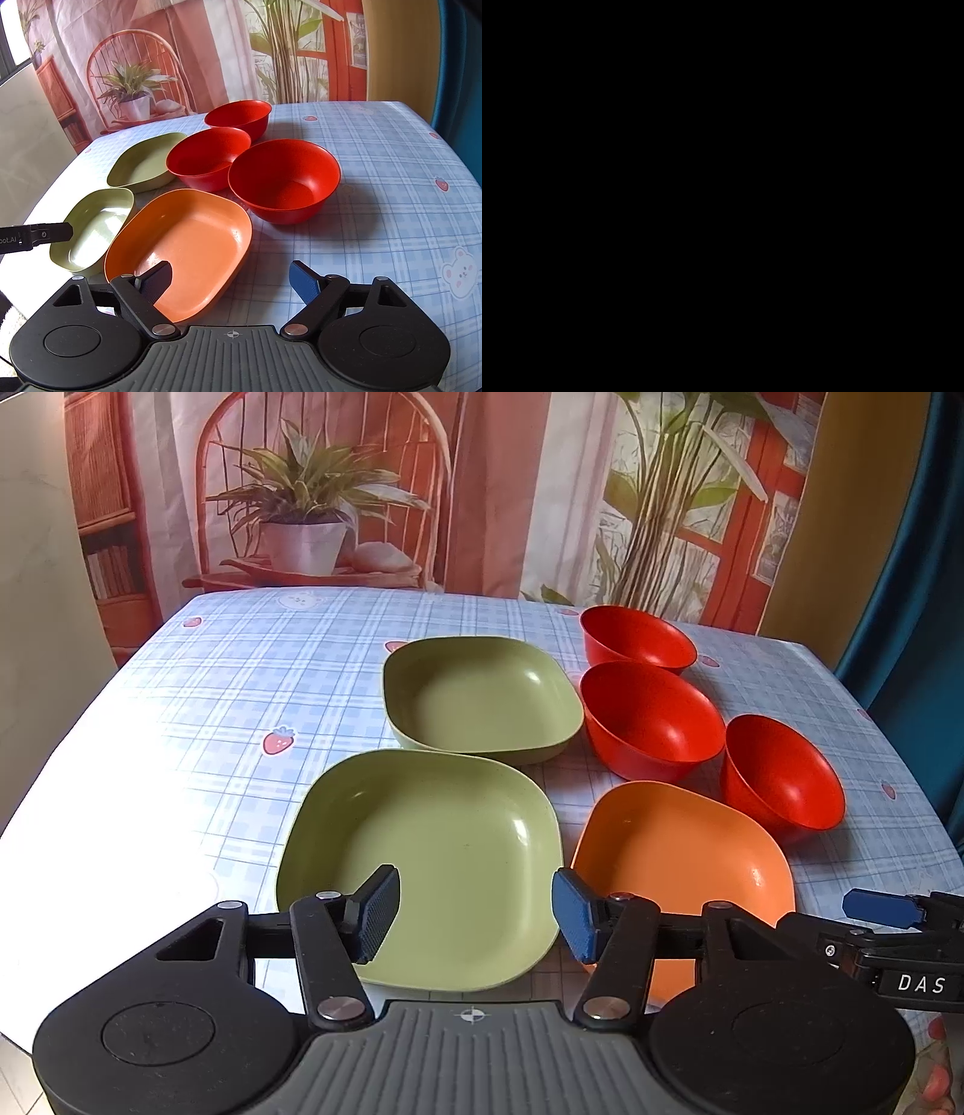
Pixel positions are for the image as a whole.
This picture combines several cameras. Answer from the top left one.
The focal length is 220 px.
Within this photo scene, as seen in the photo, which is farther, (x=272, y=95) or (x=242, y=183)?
(x=272, y=95)

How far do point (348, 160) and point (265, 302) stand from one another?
0.238 meters

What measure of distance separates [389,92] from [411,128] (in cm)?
20.3

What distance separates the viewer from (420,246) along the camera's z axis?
0.584 feet

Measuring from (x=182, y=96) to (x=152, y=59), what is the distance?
16.2cm

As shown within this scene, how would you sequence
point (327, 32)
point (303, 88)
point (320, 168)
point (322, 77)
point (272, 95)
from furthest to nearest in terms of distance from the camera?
1. point (272, 95)
2. point (303, 88)
3. point (322, 77)
4. point (327, 32)
5. point (320, 168)

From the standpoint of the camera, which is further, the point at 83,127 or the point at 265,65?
the point at 83,127

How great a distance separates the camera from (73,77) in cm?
62.5

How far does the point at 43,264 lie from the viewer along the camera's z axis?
11.47 inches

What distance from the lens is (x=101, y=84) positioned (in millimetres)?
637

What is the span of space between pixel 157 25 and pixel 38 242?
0.633 meters

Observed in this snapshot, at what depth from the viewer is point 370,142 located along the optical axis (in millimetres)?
318

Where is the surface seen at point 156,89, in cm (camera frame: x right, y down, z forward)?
(-23.7, -39.1, 63.0)

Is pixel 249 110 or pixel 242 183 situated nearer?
pixel 242 183

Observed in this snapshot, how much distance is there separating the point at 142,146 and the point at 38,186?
39.99 inches

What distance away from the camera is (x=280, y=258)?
0.220 meters

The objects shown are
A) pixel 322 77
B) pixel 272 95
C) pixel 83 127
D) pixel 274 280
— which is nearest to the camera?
pixel 274 280

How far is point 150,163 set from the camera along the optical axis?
16.23 inches

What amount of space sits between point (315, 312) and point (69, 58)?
1026mm

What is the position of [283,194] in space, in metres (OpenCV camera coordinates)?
(0.066, -0.020, 0.274)

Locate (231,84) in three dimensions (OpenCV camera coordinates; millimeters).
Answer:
(3, -363, 578)

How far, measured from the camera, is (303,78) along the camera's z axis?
1.650 feet

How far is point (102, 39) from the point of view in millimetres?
497
